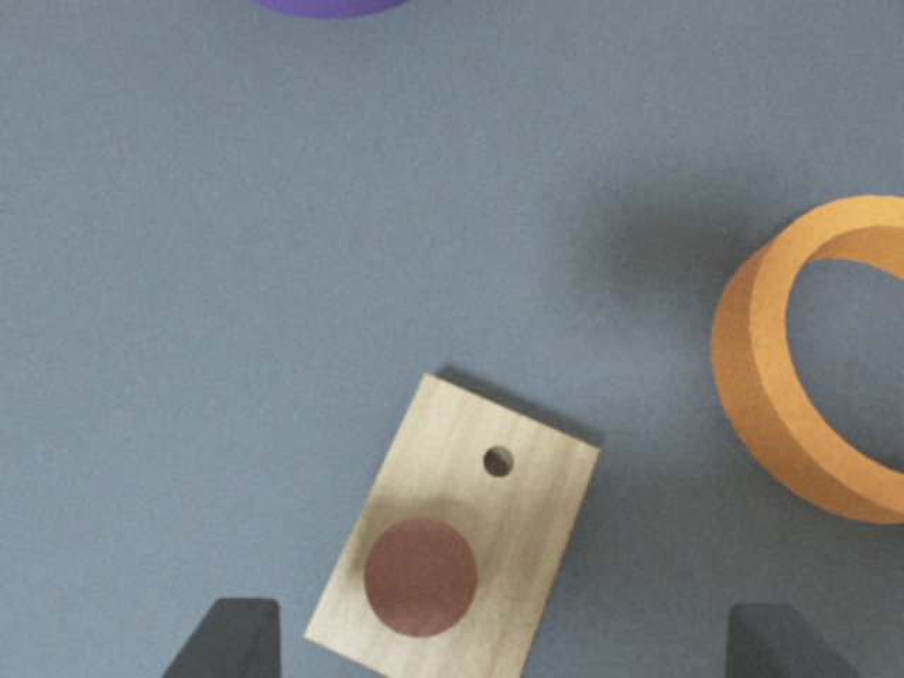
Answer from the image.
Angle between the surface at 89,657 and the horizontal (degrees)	0
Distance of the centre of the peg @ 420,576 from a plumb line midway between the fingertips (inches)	0.7
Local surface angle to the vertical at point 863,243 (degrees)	0
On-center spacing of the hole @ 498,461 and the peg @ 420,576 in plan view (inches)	1.4
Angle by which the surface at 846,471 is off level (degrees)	0
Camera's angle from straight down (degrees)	18
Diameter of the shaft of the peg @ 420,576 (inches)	1.0
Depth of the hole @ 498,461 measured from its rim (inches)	0.6
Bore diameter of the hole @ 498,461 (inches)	0.3
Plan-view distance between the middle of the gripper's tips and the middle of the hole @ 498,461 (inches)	1.5
